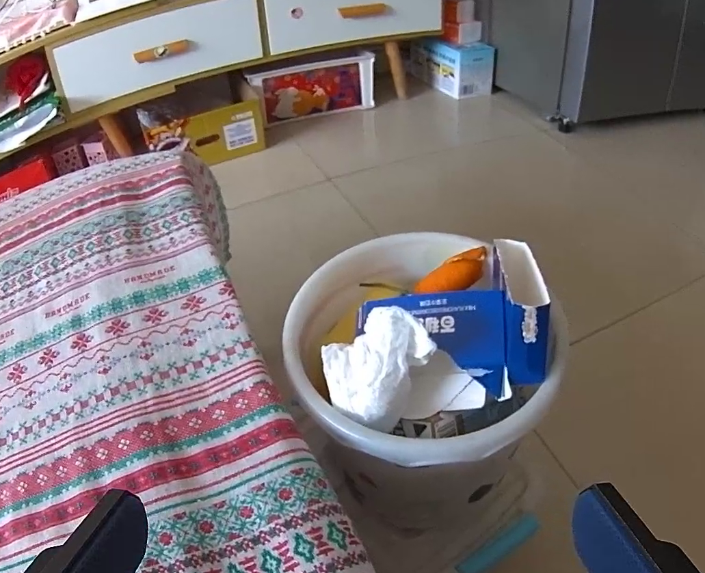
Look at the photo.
Seen from the camera, pixel [332, 98] lies at a depth of 52 inches.
The depth of pixel [632, 448] is 23 inches.
Of the pair pixel [463, 396] and pixel [540, 202], the one farther out is pixel [540, 202].
The camera is separated from pixel [505, 522] by 16 inches.
